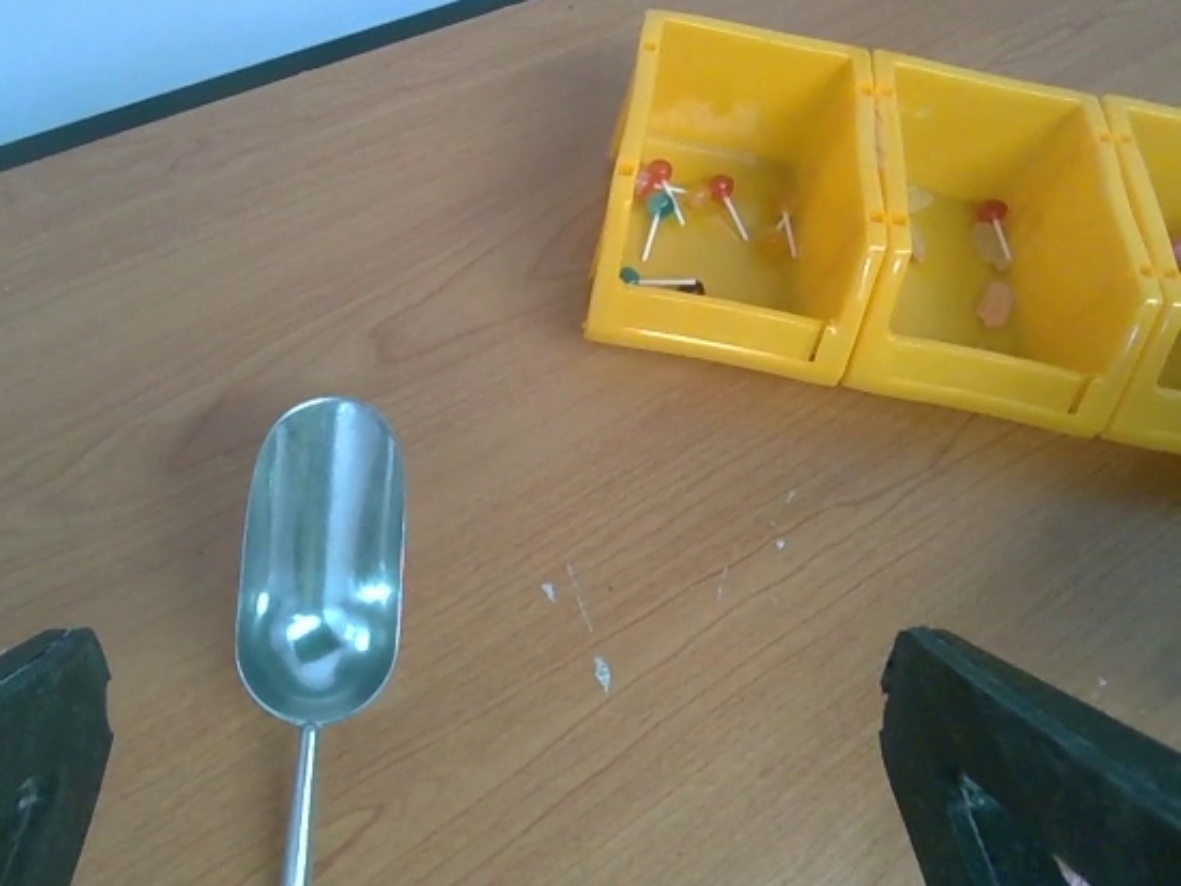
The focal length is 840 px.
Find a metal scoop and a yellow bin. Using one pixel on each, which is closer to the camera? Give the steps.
Metal scoop: pixel (317, 623), depth ≈ 30.2 cm
Yellow bin: pixel (1045, 356), depth ≈ 41.4 cm
Comparison: 30.2 < 41.4
Closer: metal scoop
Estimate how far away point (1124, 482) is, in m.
0.40
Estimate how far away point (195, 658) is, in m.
0.32
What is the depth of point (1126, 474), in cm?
40.3
